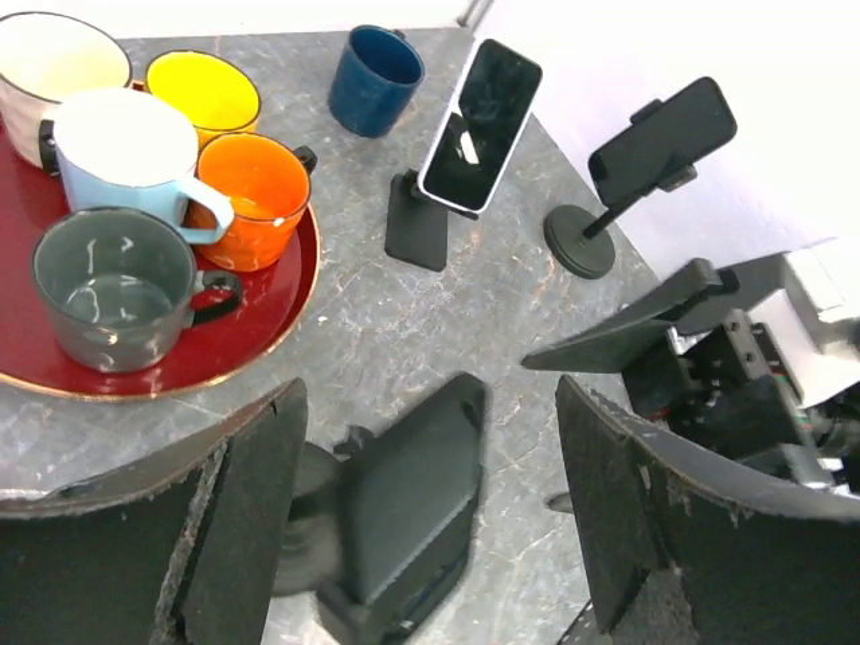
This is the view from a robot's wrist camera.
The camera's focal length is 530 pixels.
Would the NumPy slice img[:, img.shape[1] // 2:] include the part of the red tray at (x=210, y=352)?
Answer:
no
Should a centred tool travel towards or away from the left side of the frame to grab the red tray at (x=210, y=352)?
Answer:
towards
